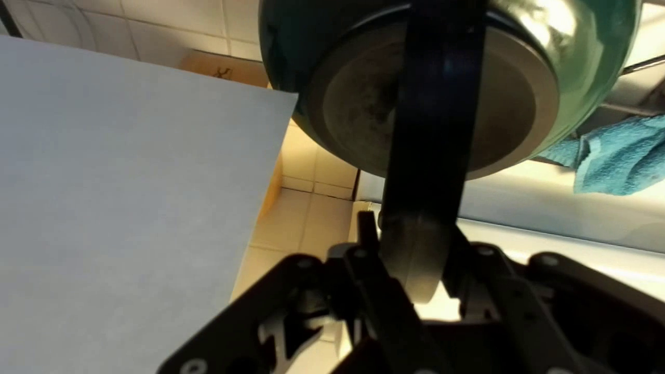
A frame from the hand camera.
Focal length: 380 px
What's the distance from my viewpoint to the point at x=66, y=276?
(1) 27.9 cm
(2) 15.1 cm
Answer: 2
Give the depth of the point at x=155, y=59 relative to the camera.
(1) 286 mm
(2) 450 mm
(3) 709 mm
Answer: 2
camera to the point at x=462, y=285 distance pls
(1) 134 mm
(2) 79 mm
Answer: 1
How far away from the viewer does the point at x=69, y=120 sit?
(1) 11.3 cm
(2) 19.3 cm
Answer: 2
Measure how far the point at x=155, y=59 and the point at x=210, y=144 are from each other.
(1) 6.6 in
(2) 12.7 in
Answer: 2
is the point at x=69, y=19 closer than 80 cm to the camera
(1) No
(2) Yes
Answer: 2
